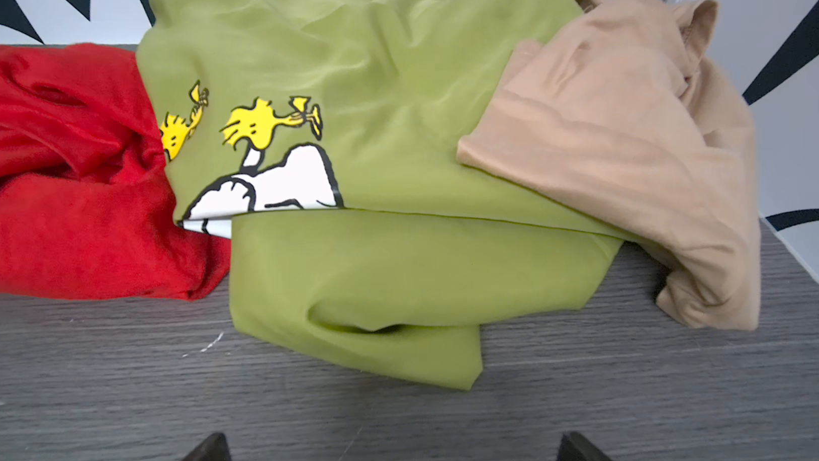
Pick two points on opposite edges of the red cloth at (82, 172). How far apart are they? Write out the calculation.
Real size ≈ 13.9 cm
Endpoints: (82, 298), (83, 45)
Size in the image = sqrt((83 - 82)^2 + (298 - 45)^2) = 253 px
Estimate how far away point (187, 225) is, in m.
0.17
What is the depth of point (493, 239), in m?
0.15
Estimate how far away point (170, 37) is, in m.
0.21
